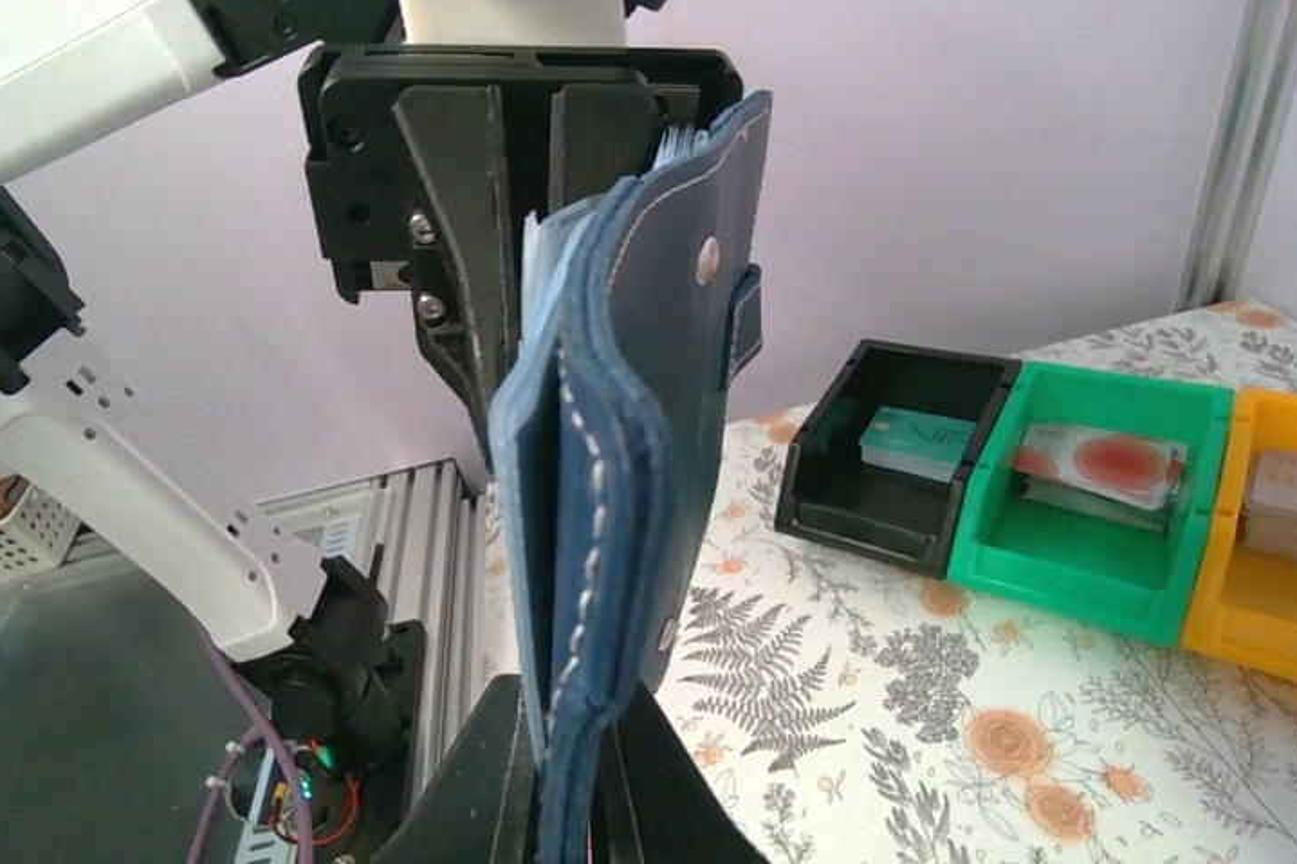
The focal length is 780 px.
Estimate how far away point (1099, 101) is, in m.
0.612
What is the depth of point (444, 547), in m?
0.689
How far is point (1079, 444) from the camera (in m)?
0.541
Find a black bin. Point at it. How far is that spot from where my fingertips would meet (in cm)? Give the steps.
Where the fingertips would meet: at (576, 713), depth ≈ 9.5 cm
Black bin: at (857, 513), depth ≈ 53.8 cm
Forward = object depth − fingertip depth = 53.8 − 9.5 = 44.3 cm
Right of the fingertips ≈ 20.5 cm
Down from the fingertips ≈ 1.8 cm
Straight-line distance = √(forward² + right² + down²) = √(44.3² + 20.5² + 1.8²) = 48.8 cm
